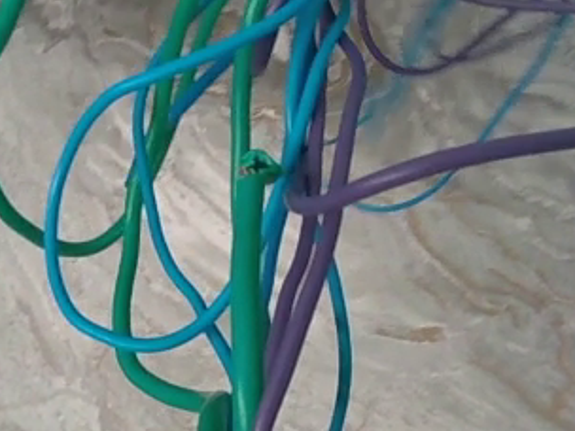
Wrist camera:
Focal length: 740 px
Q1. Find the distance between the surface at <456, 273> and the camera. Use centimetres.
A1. Its depth is about 27.0 cm.

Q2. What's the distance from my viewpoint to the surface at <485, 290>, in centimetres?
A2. Around 26.5 cm.

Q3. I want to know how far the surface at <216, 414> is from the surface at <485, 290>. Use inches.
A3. Looks like 7.9 in.

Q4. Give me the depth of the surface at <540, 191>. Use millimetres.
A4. That's 271 mm.

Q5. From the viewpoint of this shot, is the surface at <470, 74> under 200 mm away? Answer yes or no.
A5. no

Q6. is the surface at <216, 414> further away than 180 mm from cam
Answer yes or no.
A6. no

